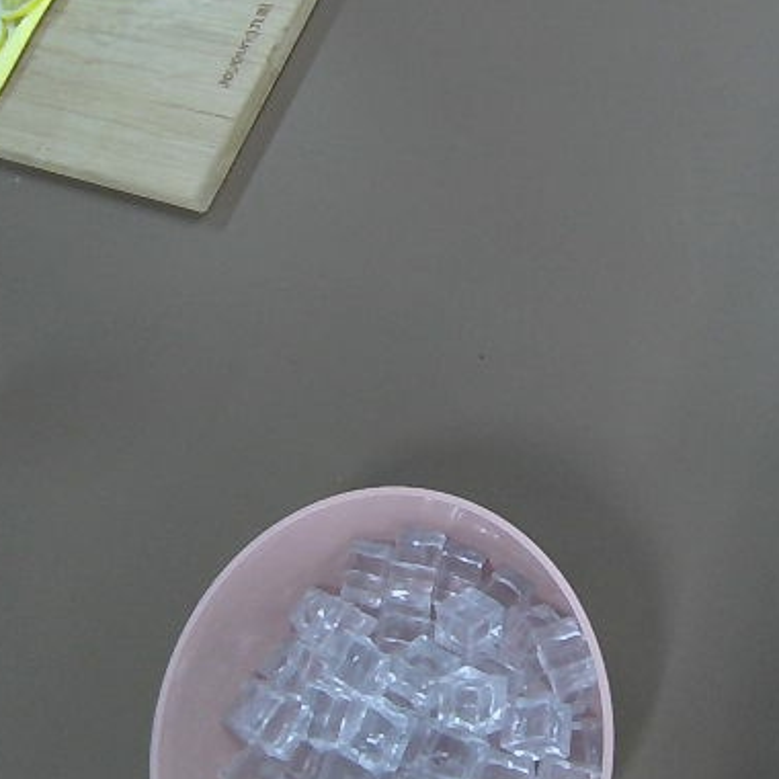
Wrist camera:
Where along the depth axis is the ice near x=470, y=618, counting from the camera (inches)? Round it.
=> 16
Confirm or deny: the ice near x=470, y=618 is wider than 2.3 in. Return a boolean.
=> false
